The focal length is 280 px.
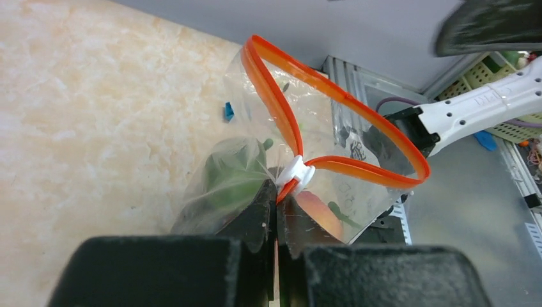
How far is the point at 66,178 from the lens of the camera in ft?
1.081

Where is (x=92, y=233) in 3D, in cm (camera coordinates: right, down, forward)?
(-20.8, 9.1, 31.2)

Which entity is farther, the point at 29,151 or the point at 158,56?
the point at 158,56

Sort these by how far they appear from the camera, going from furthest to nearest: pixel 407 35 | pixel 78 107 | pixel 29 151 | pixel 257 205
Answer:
pixel 407 35 → pixel 78 107 → pixel 29 151 → pixel 257 205

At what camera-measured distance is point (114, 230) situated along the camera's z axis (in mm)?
320

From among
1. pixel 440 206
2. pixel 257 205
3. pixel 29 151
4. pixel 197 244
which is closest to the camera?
pixel 197 244

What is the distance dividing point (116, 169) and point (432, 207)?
546 mm

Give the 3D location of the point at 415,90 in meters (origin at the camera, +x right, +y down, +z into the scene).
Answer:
(0.379, -0.170, 0.741)

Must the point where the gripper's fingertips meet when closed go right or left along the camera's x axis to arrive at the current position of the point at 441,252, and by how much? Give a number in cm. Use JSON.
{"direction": "right", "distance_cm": 2.0}

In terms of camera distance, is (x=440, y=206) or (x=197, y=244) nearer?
(x=197, y=244)

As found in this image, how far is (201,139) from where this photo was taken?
425mm

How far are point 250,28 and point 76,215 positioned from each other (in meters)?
0.485

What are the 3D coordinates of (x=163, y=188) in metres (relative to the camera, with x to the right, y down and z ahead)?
(-0.149, 0.046, 0.366)

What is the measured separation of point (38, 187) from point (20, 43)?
0.235 meters

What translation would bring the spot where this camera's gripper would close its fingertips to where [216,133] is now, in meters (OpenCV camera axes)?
(-0.094, -0.050, 0.291)

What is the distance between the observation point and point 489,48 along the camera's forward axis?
4.48 inches

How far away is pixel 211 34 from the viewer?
1.992ft

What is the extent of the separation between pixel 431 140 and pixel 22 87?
0.554m

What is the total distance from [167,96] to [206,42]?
16.5cm

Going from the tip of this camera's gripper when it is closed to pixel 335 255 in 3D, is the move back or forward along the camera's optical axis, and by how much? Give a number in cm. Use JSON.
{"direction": "back", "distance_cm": 11.7}

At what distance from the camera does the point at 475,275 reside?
3.1 centimetres

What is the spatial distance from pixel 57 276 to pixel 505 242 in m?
0.748

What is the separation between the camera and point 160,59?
476 millimetres

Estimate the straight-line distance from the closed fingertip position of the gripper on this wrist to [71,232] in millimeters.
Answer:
283

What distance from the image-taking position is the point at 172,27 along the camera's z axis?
0.527 m

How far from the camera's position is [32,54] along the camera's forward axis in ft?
1.298

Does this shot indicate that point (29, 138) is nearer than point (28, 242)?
No
